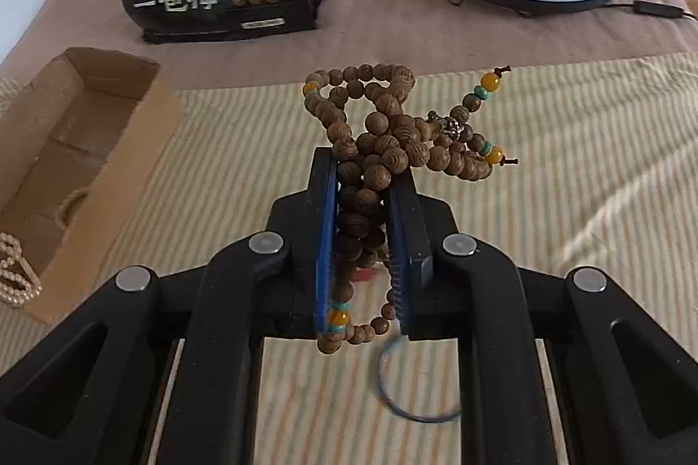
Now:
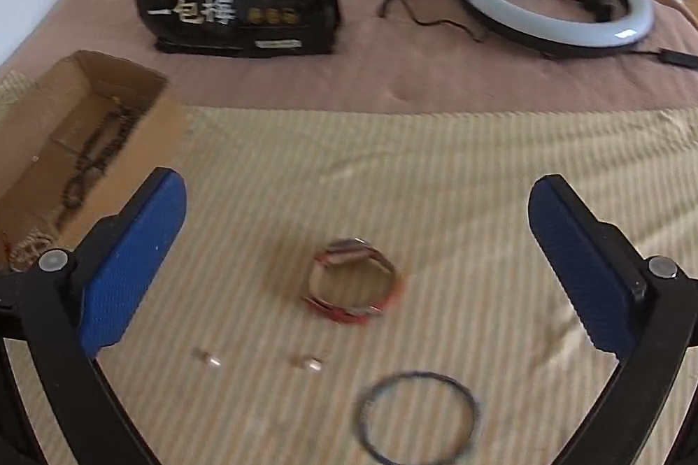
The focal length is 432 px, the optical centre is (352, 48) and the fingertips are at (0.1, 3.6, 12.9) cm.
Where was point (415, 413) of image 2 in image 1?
[429, 363]
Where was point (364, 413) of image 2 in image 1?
[380, 367]
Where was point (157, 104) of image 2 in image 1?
[151, 92]
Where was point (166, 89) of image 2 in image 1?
[158, 76]
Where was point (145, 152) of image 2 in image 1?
[143, 139]
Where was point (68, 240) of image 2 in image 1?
[76, 232]
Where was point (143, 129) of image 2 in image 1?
[139, 117]
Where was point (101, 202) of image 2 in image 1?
[105, 191]
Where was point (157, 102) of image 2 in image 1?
[151, 90]
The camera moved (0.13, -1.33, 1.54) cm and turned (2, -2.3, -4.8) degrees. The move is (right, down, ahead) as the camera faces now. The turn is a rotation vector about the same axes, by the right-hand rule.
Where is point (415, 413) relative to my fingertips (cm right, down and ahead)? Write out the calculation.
In image 1: (429, 363)
Lens distortion: too large to triangulate
Estimated depth: about 18.7 cm
Right of the camera: about 3.8 cm
Down from the camera: about 21.9 cm
Offset = (right, down, depth) - fingertips = (3.8, 21.9, 18.7) - (0.1, 3.6, 12.9) = (3.7, 18.3, 5.8) cm
Would closing now pinch that exact spot? no
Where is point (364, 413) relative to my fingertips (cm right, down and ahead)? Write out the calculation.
In image 1: (380, 367)
Lens distortion: too large to triangulate
Estimated depth: about 18.9 cm
Right of the camera: about 0.7 cm
Down from the camera: about 21.9 cm
Offset = (right, down, depth) - fingertips = (0.7, 21.9, 18.9) - (0.1, 3.6, 12.9) = (0.6, 18.3, 6.0) cm
Would closing now pinch that exact spot? no
